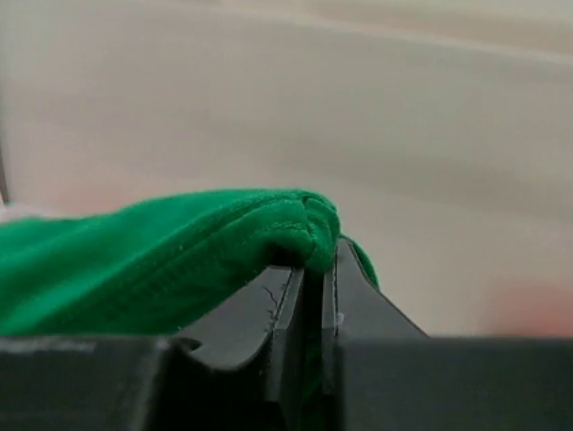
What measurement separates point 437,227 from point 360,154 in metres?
0.165

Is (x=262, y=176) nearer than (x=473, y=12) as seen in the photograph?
No

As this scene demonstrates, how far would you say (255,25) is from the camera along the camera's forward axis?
0.752 meters

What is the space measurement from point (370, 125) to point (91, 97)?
48.0 cm

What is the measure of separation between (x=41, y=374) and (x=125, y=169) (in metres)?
0.972

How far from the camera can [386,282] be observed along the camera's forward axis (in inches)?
34.90

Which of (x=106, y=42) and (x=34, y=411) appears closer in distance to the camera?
(x=34, y=411)

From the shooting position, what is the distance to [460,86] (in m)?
0.688

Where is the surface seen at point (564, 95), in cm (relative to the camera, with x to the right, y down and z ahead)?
(35.8, -15.4, 64.6)

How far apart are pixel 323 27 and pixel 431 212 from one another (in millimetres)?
314

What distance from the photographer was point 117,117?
3.017ft

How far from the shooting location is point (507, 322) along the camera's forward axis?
843 mm

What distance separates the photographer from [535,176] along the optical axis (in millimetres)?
708

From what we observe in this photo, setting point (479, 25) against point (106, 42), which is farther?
point (106, 42)

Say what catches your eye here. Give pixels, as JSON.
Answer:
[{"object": "cloth", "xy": [112, 267]}]

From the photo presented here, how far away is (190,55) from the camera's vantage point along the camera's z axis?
811mm

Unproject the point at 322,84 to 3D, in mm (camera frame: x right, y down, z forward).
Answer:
(52, -188, 757)

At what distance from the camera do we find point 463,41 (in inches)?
26.47
